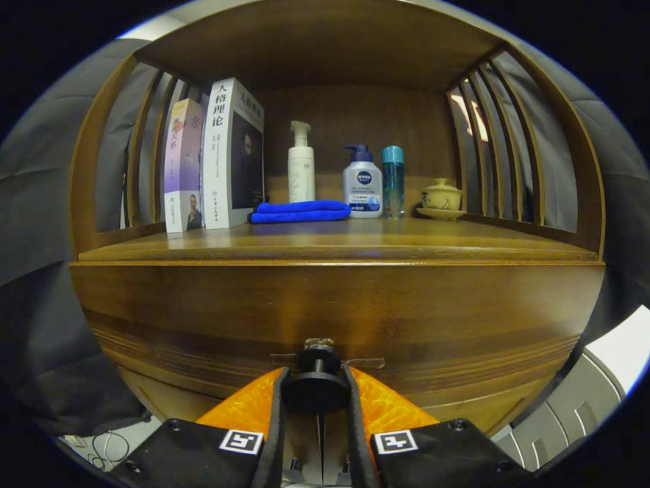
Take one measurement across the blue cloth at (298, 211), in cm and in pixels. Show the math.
Real span ≈ 13.7 cm
Edge pixels: (250, 213), (350, 209)
Span in the image = √((350 − 250)² + (213 − 209)²) = 100 px
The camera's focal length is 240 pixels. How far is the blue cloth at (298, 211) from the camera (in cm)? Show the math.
Distance = focal length × real span ÷ span in the image = 240 × 13.7 ÷ 100 = 32.9 cm
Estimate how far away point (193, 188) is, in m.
0.29
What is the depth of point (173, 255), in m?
0.15
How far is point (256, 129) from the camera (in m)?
0.34
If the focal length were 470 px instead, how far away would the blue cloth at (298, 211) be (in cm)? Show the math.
Distance = focal length × real span ÷ span in the image = 470 × 13.7 ÷ 100 = 64.4 cm
